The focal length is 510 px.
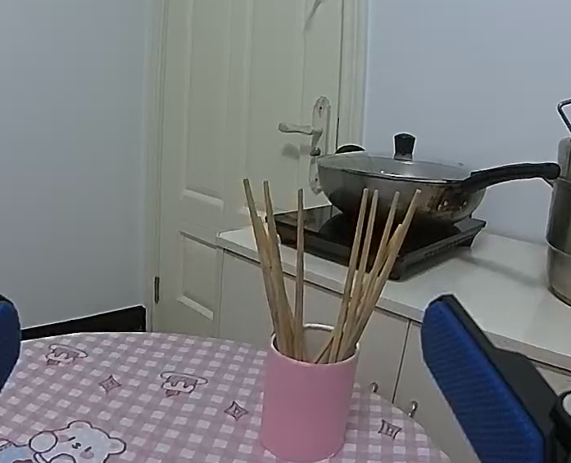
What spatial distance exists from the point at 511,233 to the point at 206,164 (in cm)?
104.1

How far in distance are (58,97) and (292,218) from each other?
118.4cm

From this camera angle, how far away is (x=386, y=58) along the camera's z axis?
115.5 cm

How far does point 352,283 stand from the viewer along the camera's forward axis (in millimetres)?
469

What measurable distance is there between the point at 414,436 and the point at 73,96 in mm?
1636

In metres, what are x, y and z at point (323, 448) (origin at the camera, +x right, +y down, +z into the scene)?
(0.039, 0.199, 0.433)

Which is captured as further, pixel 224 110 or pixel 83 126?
pixel 83 126

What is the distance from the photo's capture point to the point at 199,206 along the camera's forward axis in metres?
1.74

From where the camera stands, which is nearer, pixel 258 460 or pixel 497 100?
pixel 258 460

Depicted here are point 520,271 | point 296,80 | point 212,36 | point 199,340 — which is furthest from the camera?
point 212,36

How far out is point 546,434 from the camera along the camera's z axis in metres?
0.08

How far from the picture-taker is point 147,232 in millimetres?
1994

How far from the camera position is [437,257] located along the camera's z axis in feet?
2.79

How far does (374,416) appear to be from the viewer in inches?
20.05

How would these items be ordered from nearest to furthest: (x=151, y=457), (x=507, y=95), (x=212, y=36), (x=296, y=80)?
(x=151, y=457), (x=507, y=95), (x=296, y=80), (x=212, y=36)

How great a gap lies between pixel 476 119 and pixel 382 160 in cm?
27.9

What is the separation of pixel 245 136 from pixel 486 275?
3.148ft

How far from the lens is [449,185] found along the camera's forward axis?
761 mm

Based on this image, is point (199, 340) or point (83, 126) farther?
point (83, 126)

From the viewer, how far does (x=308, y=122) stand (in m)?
1.35

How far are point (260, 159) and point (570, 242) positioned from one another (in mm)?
1022

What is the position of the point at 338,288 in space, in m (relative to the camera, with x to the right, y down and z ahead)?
(0.077, 0.082, 0.722)

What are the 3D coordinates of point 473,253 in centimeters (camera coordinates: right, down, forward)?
(34.6, 4.8, 88.6)
